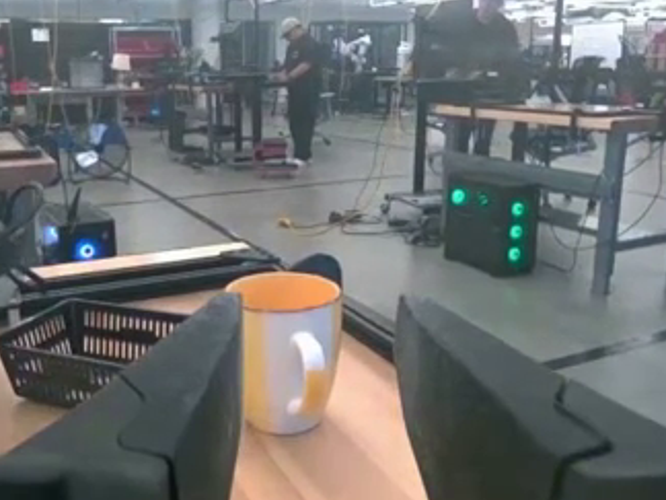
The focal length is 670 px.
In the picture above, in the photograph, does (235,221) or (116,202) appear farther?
(116,202)

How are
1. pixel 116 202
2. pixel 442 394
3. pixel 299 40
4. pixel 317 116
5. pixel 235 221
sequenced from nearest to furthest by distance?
pixel 442 394, pixel 235 221, pixel 116 202, pixel 299 40, pixel 317 116

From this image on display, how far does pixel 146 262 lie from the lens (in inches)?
32.46

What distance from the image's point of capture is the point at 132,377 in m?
0.07

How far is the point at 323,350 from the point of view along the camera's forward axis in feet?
1.55

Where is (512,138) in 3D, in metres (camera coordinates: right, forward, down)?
(0.942, 3.665, -0.594)

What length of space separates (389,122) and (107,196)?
239.0 centimetres

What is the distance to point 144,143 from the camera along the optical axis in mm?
5266

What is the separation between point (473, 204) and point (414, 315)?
3.58 metres

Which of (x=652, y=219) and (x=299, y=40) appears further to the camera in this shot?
(x=299, y=40)

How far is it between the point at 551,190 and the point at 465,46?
891 millimetres

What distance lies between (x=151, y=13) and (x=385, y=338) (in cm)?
502.4

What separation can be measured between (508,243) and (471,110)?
2.279ft

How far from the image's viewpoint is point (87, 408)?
6.7 centimetres

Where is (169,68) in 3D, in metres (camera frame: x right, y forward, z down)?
(-1.251, 4.944, -1.381)

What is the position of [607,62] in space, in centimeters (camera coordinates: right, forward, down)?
(140.9, 360.5, -97.5)

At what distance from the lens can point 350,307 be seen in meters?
0.69

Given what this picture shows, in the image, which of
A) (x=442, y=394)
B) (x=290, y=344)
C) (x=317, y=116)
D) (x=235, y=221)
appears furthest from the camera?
(x=317, y=116)

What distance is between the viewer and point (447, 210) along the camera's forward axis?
3726mm

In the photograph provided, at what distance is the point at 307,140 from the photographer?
203.33 inches

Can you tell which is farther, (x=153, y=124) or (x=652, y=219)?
(x=153, y=124)

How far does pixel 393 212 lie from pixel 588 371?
2033mm

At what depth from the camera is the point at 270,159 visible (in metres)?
5.17
